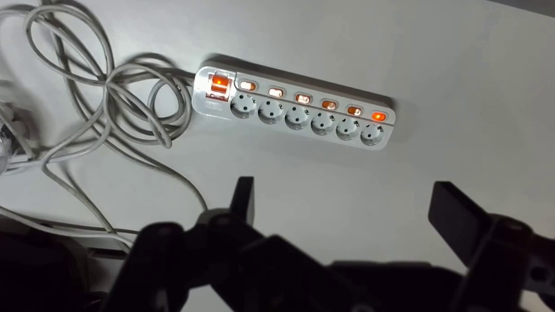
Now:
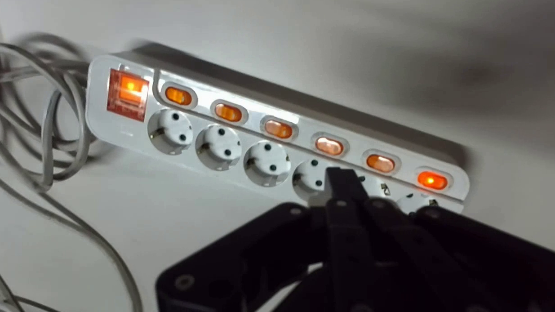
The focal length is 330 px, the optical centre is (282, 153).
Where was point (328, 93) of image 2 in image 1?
[323, 75]
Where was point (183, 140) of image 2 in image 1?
[245, 109]
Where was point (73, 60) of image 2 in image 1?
[167, 67]
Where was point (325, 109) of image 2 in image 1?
[322, 84]
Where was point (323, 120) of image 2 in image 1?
[325, 91]
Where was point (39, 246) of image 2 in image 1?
[137, 190]
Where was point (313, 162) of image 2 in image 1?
[318, 114]
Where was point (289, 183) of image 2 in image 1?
[309, 126]
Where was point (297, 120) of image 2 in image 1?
[312, 93]
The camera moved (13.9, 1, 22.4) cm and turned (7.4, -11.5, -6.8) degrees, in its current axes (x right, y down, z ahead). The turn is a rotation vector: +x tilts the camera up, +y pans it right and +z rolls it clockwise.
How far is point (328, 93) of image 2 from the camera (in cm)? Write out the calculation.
Same point in image 1: (323, 75)
Lens distortion: small
Without the rotation = (323, 75) rotated by (-7.4, 11.5, 6.8) degrees = (398, 126)
Disparity in x = 398 - 328 = 70 px
Pixels from centre = 398 - 282 = 116 px
Depth = (focal length · move right - pixels from centre · move ahead) / disparity = (330 · 13.9 - 116 · 22.4) / 70 = (4587 - 2598.4) / 70 = 1988.6 / 70 = 28.4 cm
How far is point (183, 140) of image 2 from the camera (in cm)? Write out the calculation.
Same point in image 1: (245, 109)
Lens distortion: small
Without the rotation = (245, 109) rotated by (-7.4, 11.5, 6.8) degrees = (314, 152)
Disparity in x = 314 - 183 = 131 px
Pixels from centre = 314 - 282 = 32 px
Depth = (focal length · move right - pixels from centre · move ahead) / disparity = (330 · 13.9 - 32 · 22.4) / 131 = (4587 - 716.8) / 131 = 3870.2 / 131 = 29.5 cm
